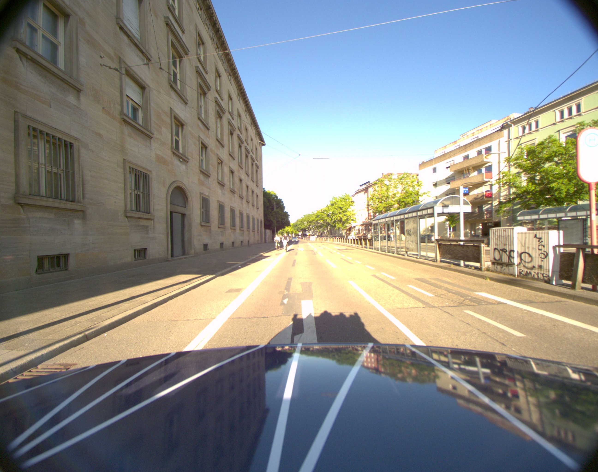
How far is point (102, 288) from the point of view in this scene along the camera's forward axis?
6.38 meters

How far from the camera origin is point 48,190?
6.18m

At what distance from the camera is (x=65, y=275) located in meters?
6.65

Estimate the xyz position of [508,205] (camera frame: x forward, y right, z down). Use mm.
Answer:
(23398, 23192, -3662)

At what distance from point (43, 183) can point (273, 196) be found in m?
54.2

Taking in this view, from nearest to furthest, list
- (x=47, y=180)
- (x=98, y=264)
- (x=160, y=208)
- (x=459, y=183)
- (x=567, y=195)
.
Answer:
(x=47, y=180)
(x=98, y=264)
(x=160, y=208)
(x=567, y=195)
(x=459, y=183)

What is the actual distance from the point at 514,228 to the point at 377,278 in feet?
107

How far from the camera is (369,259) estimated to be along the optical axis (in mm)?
13064

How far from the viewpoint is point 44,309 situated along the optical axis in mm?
4663

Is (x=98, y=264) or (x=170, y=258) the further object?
(x=170, y=258)

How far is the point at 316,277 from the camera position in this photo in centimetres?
838

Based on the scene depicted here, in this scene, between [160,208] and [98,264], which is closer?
[98,264]

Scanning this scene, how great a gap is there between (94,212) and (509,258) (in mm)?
13731

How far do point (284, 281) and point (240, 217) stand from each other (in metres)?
19.3

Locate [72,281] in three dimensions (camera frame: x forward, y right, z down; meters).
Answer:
(6.77, -7.34, 1.40)

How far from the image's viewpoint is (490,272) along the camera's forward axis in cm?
716

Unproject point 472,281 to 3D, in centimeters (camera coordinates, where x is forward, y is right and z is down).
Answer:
(684, 561, 139)

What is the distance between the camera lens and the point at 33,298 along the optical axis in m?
5.38

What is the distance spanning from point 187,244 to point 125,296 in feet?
29.3

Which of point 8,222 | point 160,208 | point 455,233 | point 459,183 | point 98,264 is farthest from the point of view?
point 455,233

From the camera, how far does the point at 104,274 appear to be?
311 inches

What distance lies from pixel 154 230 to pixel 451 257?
13.8m

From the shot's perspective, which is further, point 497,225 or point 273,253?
point 497,225
